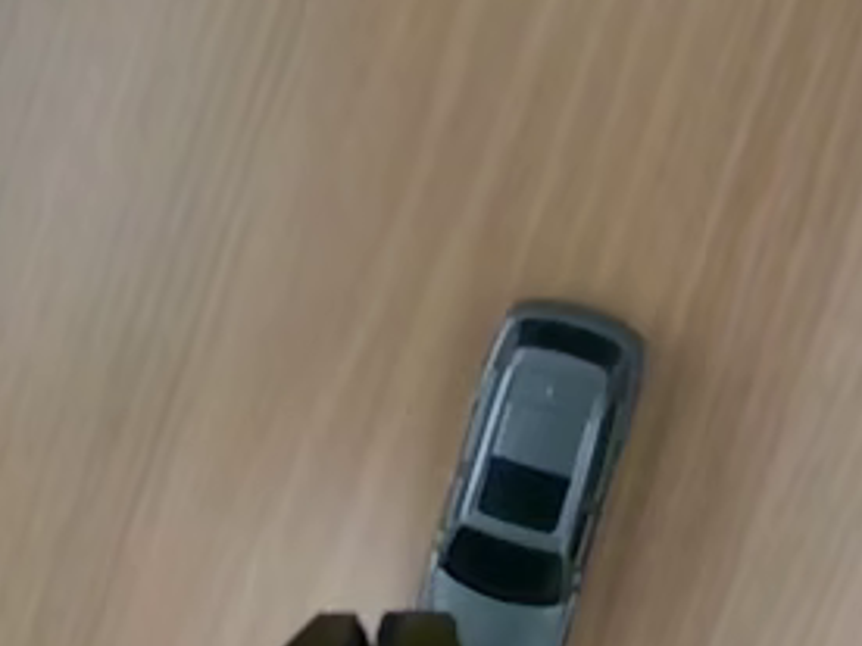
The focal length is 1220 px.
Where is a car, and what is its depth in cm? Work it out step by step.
Location: (535, 491)
Endpoints: (458, 472), (599, 514)
Span in pixels = √((599 − 458)² + (514 − 472)²) = 147 px
Actual span ≈ 2.5 cm
Depth = focal length × actual span / span in pixels = 1220 × 2.5 / 147 = 20.7 cm
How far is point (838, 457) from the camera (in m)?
0.222
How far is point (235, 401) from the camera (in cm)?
22.5
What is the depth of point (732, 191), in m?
0.220
